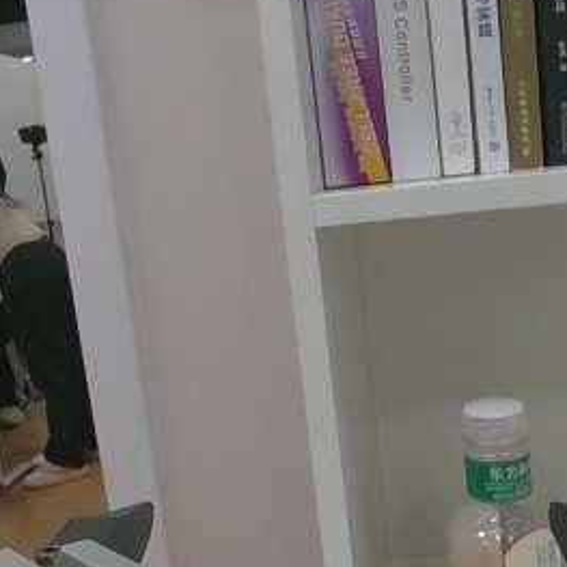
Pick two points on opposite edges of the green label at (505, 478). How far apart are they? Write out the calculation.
True size ≈ 3.8 cm
Endpoints: (466, 480), (529, 478)
Apparent size = √((529 - 466)² + (480 - 478)²) = 63 px
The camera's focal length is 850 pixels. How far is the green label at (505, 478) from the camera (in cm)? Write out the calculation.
Distance from the camera = focal length × true size / apparent size = 850 × 3.8 / 63 = 51.3 cm
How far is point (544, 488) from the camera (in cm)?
74.5
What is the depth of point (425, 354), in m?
0.740
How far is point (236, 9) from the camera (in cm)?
70.9
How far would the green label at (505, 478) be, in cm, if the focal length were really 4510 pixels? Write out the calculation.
Distance from the camera = focal length × true size / apparent size = 4510 × 3.8 / 63 = 272.0 cm
